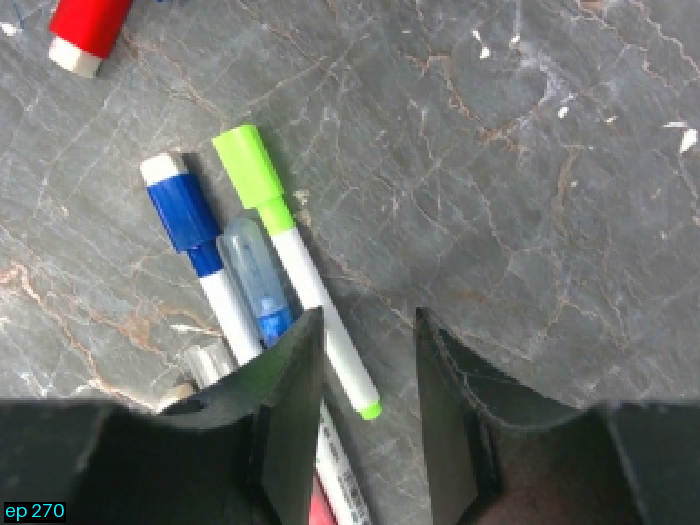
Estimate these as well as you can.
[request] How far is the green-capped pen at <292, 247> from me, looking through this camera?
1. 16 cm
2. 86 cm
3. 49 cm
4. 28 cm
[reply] 1
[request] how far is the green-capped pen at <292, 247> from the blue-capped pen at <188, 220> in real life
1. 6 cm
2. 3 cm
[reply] 2
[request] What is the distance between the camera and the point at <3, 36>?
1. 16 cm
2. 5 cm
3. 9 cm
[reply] 1
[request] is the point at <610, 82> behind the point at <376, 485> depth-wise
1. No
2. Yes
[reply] 1
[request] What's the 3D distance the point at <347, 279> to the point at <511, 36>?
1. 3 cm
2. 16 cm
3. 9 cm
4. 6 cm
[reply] 3
